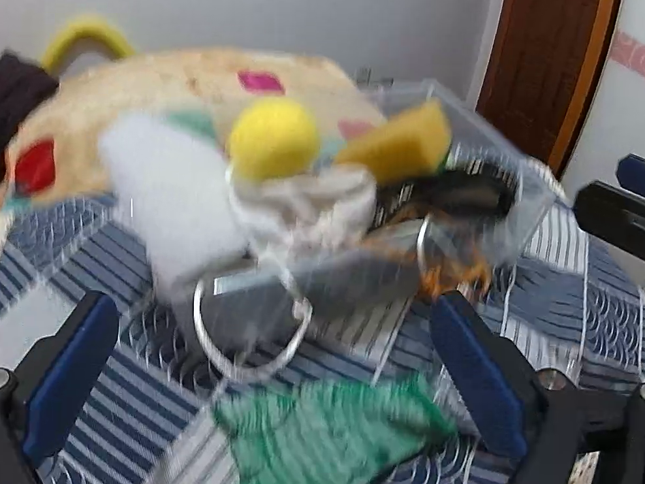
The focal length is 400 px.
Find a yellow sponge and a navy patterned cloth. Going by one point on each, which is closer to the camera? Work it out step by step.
Yellow sponge: at (410, 147), depth ≈ 21.0 cm
Navy patterned cloth: at (141, 480), depth ≈ 15.3 cm
Comparison: 15.3 < 21.0
Closer: navy patterned cloth
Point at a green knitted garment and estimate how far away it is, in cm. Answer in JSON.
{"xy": [308, 447], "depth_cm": 15.4}
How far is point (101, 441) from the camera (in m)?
0.167
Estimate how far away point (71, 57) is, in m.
1.348
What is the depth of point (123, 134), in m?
0.177
